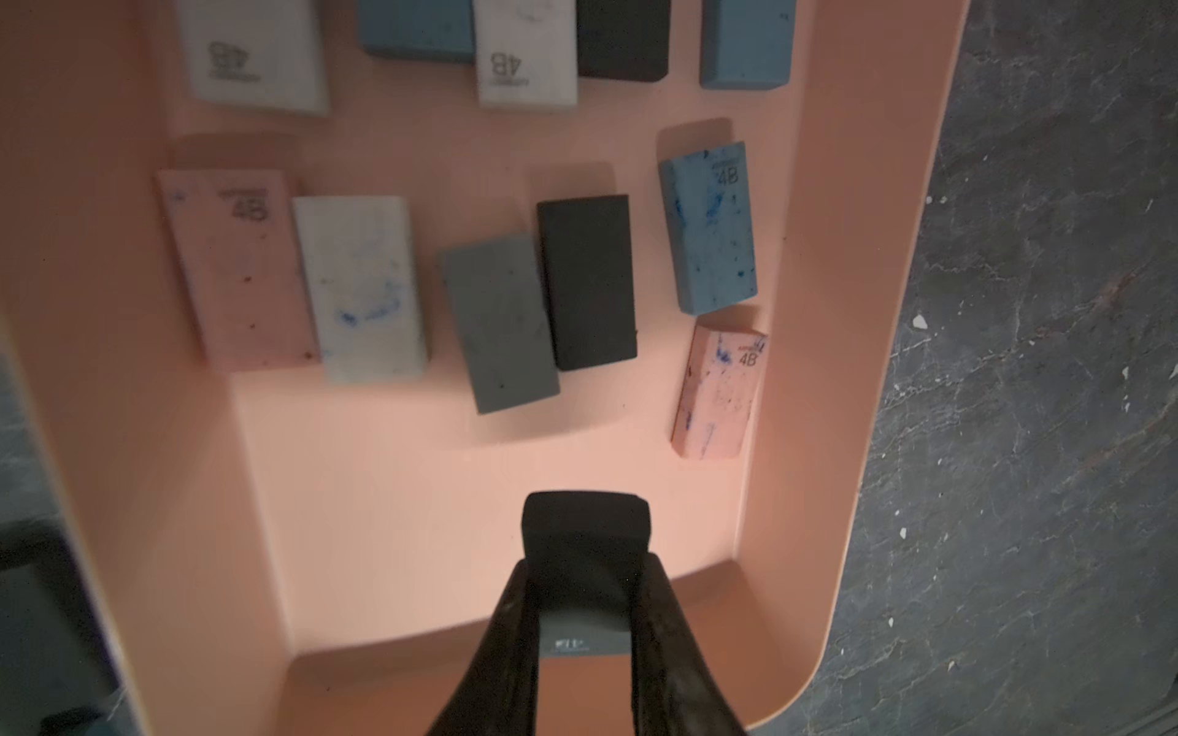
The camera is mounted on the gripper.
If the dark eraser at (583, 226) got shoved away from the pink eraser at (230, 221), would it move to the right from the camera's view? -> yes
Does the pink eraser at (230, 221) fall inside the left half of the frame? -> yes
